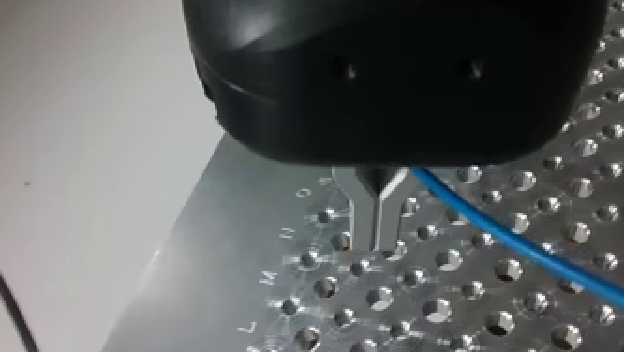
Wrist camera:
Question: Need depth of the spot at (426, 309) from the camera. I need it in centimeters. Reply in plain English.
Answer: 19.0 cm, roughly.

Question: I need to know which of the spot at (594, 336) and the spot at (184, 304) is farther from the camera. Reply in plain English.
Answer: The more distant is the spot at (184, 304).

Question: Say the depth of the spot at (518, 229). I need it in centimeters. Reply in plain English.
Answer: Roughly 20.4 cm from the viewpoint.

Question: From the camera, how far is the spot at (253, 306)? I need it in centimeters. Reply in plain English.
Answer: Around 20.4 cm.

Question: camera to the spot at (208, 238) distance pls
I need it in centimeters. Reply in plain English.
Answer: The camera is 22.8 cm from the spot at (208, 238).

Question: Find the distance between the spot at (497, 165) and the camera. I need it in centimeters. Reply in plain English.
Answer: Roughly 22.2 cm from the viewpoint.

